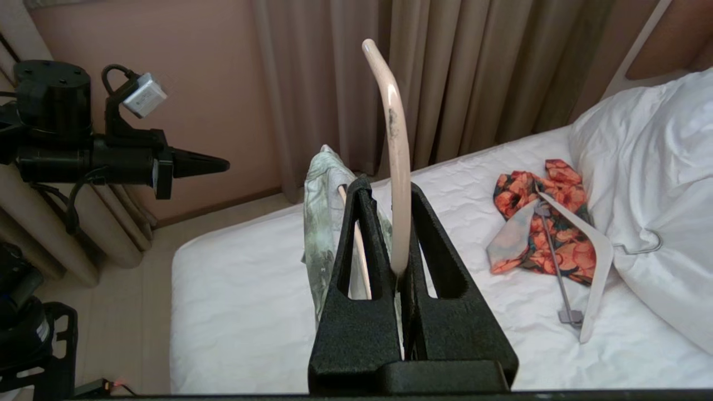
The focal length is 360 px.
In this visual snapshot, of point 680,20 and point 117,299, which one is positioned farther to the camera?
point 117,299

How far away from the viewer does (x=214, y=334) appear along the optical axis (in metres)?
0.82

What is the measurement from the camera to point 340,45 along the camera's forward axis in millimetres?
1634

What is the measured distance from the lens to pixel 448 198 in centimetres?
112.6

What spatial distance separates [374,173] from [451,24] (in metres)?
0.90

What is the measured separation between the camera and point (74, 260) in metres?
1.58

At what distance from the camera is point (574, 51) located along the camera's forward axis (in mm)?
1881

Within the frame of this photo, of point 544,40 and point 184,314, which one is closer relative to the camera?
point 184,314

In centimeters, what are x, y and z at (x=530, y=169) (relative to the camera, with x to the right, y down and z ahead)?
(58.2, -11.2, 120.3)

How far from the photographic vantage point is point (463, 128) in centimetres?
190.5

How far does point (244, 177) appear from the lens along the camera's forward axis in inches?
74.55

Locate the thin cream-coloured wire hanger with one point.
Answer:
[396, 161]

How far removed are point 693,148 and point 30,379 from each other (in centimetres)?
135.9

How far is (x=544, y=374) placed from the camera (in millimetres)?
758

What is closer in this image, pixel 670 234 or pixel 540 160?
pixel 670 234

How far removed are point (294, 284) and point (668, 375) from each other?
85.2 cm

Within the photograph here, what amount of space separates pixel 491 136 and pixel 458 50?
1.883 feet

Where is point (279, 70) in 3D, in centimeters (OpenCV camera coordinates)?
(-36.1, -60.4, 163.2)
